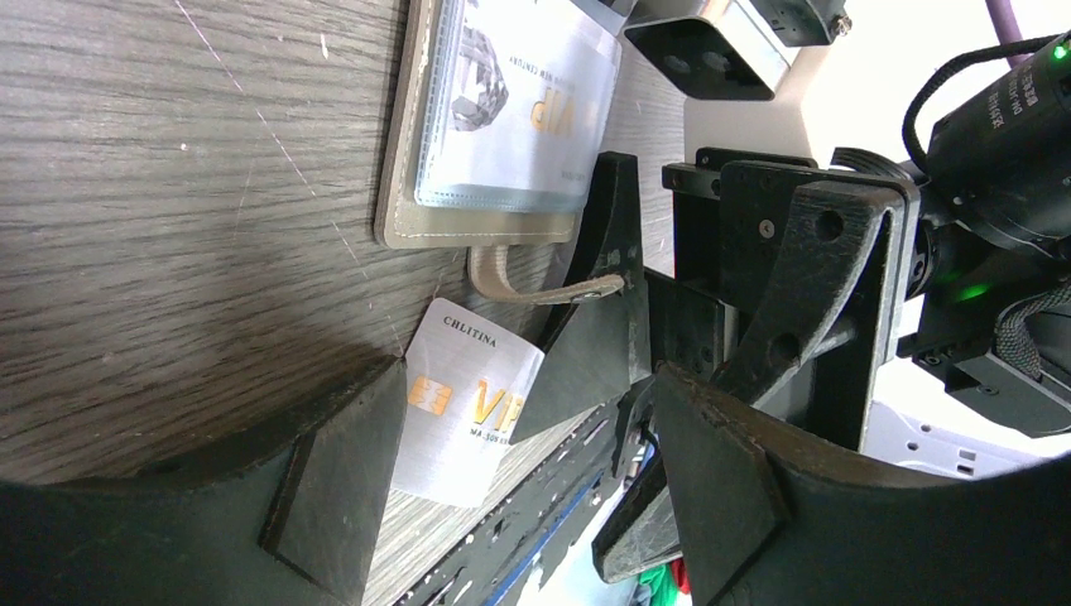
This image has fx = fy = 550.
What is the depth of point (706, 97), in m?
0.19
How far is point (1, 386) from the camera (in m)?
0.07
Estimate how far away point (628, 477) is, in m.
0.44
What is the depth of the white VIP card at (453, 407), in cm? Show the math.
True size ≈ 5.7 cm
Endpoints: (418, 495), (488, 322)
Size in pixels = sqrt((488 - 418)^2 + (495 - 322)^2) = 187 px
Distance = focal length * true size / size in pixels = 550 * 5.7 / 187 = 16.8 cm
